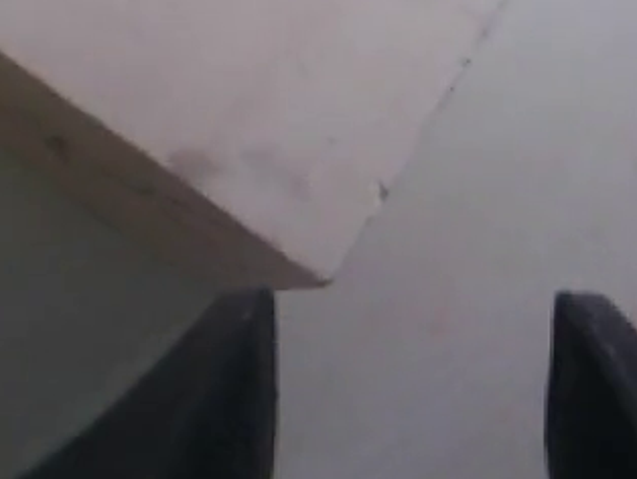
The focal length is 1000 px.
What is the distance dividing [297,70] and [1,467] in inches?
4.40

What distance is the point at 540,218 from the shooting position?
268mm

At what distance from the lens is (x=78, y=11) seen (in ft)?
0.508

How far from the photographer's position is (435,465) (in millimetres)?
253

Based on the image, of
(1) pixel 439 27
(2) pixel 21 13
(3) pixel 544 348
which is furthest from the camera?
(3) pixel 544 348

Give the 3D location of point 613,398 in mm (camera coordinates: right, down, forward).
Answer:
(27, 15, 93)

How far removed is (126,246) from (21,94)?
0.232ft

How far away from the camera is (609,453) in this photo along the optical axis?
9.5 centimetres

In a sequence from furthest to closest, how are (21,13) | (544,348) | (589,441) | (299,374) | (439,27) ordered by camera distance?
1. (544,348)
2. (299,374)
3. (439,27)
4. (21,13)
5. (589,441)

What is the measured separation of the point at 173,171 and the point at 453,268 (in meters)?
0.117

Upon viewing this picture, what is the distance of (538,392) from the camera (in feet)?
0.863

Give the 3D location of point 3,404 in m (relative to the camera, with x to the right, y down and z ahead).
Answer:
(-0.065, 0.033, 0.224)

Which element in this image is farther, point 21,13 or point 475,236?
point 475,236

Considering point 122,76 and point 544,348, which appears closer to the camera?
point 122,76

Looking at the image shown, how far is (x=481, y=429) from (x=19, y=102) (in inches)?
5.60

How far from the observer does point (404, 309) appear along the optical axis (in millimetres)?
253

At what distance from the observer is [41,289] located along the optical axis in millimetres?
227

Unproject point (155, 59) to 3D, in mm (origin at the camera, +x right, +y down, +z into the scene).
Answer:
(-26, -28, 158)

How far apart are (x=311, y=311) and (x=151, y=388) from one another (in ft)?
0.494

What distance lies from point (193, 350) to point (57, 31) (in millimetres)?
72

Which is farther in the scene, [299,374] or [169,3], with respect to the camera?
[299,374]

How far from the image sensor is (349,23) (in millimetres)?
169

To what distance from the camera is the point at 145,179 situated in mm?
172
